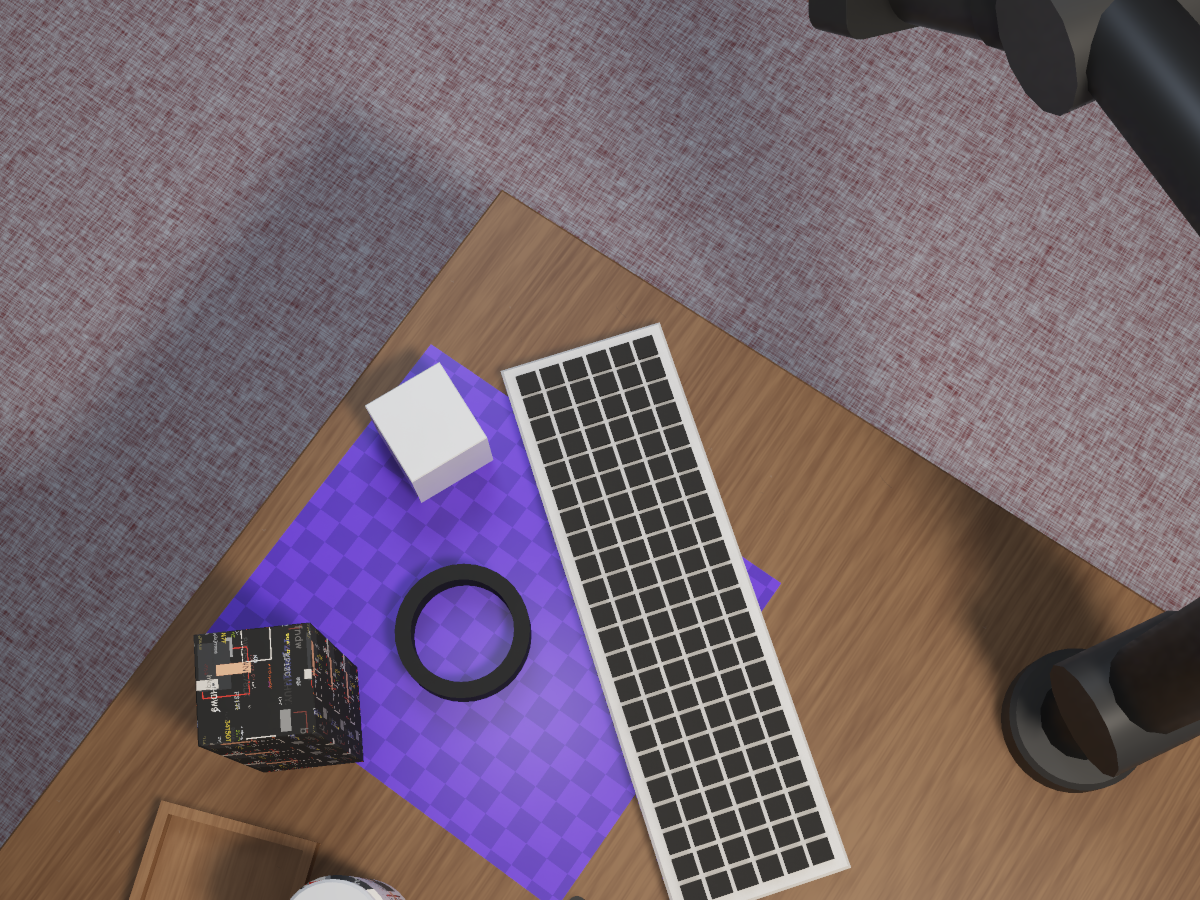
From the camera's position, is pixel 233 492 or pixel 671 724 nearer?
pixel 671 724

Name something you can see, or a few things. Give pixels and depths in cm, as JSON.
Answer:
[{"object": "box", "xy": [277, 698], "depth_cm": 102.7}]

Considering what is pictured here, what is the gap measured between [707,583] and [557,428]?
0.543ft

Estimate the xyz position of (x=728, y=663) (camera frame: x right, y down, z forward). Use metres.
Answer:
(0.094, 0.157, 1.213)

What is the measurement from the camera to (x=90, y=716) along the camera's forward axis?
1845 millimetres

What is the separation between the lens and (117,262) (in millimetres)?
1992

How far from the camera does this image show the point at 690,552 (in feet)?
4.053

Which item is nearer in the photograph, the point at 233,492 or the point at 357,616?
the point at 357,616

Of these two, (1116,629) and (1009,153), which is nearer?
(1116,629)

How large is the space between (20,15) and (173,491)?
2.178 ft

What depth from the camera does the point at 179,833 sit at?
3.929 ft

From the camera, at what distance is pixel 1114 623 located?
1.235 metres

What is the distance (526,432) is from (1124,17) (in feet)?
1.941

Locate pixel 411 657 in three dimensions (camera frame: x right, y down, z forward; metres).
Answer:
(-0.138, 0.152, 1.209)

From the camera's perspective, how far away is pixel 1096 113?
2.032m

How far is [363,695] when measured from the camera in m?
1.226

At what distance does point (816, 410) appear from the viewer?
1.282 m

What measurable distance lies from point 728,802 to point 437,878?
21.7 centimetres
